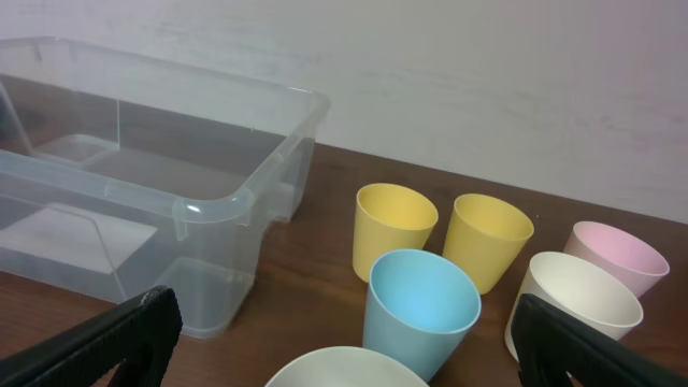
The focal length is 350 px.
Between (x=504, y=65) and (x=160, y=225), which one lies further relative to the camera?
(x=504, y=65)

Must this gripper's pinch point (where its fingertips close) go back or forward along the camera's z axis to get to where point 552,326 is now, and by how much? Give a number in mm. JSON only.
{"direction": "back", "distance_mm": 20}

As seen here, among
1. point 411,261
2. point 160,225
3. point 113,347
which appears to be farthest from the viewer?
point 411,261

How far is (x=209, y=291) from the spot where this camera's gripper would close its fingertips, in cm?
16.7

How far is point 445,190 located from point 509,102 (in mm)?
169

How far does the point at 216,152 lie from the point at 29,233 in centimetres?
22.5

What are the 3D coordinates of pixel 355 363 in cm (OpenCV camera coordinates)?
(0.9, 11.1, 22.5)

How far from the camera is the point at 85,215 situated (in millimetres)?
209

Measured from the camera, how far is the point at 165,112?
436 millimetres

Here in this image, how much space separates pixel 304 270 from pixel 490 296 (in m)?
0.19

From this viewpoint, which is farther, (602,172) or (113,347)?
(602,172)

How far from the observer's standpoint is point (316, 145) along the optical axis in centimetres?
62.0

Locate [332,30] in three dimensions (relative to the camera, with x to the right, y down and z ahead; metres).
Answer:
(-0.012, -0.241, 0.519)

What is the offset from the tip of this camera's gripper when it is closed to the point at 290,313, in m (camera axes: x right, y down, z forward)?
(-0.043, 0.070, 0.205)

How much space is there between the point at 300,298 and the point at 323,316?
0.090 ft

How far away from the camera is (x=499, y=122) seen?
0.56 metres

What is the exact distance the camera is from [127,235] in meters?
0.21

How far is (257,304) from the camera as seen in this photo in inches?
11.89

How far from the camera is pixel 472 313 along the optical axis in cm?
23.1

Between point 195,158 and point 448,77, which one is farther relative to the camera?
point 448,77

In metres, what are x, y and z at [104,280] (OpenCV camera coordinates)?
(-0.175, 0.065, 0.256)

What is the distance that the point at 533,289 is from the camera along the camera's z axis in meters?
0.27

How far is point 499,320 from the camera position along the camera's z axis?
33.0 centimetres

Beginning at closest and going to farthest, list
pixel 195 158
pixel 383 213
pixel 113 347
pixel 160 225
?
1. pixel 113 347
2. pixel 160 225
3. pixel 383 213
4. pixel 195 158

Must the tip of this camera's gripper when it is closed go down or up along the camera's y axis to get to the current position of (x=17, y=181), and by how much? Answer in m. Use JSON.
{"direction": "up", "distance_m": 0.041}

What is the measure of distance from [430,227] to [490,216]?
9.8 cm

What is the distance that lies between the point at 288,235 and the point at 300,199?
0.205 feet
